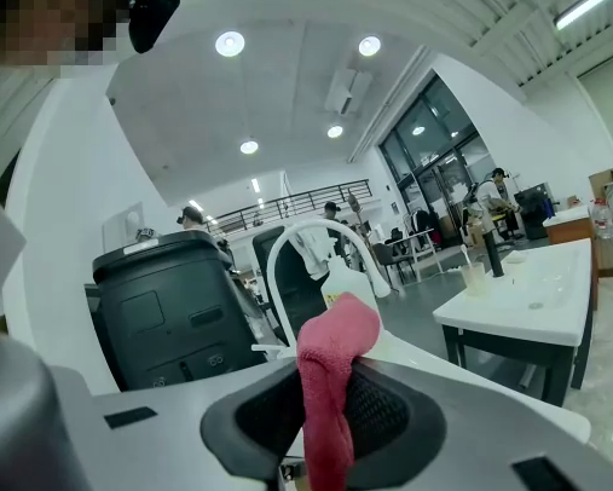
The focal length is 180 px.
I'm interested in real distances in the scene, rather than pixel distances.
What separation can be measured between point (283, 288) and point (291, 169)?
6.186 meters

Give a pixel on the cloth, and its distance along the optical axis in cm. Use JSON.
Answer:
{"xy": [328, 394], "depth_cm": 7.5}

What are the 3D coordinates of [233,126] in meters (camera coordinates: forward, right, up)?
(4.496, -2.003, 3.255)

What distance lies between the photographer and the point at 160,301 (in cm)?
56.5

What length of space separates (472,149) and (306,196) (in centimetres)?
503.3

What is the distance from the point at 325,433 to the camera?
7.2 centimetres

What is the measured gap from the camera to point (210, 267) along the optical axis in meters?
0.711

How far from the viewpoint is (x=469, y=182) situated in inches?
134.77

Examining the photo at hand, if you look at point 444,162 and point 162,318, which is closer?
point 162,318

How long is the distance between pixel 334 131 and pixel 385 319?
594.2 centimetres

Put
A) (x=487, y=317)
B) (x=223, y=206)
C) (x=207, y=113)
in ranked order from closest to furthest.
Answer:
(x=487, y=317) < (x=207, y=113) < (x=223, y=206)

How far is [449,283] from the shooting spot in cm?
207.6

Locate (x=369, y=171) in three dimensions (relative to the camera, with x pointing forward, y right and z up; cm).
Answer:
(644.2, 230.0, 283.7)

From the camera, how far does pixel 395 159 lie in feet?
18.348

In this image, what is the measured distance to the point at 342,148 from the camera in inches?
261.47

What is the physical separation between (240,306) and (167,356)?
1.167 feet

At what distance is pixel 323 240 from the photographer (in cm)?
87.0

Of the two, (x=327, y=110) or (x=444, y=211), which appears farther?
(x=327, y=110)
